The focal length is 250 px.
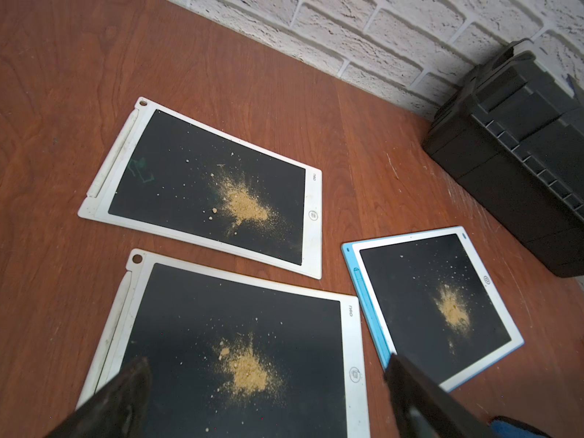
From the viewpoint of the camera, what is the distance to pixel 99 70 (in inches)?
10.82

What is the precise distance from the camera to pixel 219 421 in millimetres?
190

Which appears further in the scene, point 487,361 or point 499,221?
point 499,221

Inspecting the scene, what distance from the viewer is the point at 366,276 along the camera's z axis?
12.62 inches

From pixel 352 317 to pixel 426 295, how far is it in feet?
0.44

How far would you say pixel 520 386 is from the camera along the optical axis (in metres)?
0.37

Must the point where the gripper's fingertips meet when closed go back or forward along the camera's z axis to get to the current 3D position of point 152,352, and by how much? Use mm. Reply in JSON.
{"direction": "forward", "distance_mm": 94}

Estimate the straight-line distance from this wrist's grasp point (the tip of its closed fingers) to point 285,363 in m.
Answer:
0.16

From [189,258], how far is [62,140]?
6.57 inches

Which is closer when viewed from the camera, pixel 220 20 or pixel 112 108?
pixel 112 108

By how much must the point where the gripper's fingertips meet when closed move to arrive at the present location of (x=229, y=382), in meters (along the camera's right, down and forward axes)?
(-0.046, 0.079, 0.111)

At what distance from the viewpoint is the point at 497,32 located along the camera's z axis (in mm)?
513

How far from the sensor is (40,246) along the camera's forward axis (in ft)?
0.60

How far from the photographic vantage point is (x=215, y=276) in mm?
235

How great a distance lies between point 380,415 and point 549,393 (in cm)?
32.1

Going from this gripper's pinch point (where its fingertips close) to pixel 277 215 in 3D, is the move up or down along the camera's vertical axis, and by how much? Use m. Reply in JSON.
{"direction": "up", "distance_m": 0.056}

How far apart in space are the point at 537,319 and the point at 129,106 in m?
0.70

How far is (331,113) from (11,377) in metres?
0.48

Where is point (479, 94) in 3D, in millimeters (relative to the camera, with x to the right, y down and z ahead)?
(309, -194, 447)

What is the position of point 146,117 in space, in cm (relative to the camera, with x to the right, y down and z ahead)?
(-17.0, -11.0, 27.3)

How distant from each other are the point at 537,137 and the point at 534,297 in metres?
0.26

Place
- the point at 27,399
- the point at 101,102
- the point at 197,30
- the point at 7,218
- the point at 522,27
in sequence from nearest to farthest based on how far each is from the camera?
the point at 27,399 → the point at 7,218 → the point at 101,102 → the point at 197,30 → the point at 522,27

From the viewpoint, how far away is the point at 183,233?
0.784 ft

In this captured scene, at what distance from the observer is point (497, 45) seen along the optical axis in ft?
1.74

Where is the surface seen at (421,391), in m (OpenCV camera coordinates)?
(0.039, 0.049, 0.078)

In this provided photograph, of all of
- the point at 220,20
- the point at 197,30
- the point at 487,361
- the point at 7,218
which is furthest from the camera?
the point at 220,20

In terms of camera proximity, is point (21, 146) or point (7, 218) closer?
point (7, 218)
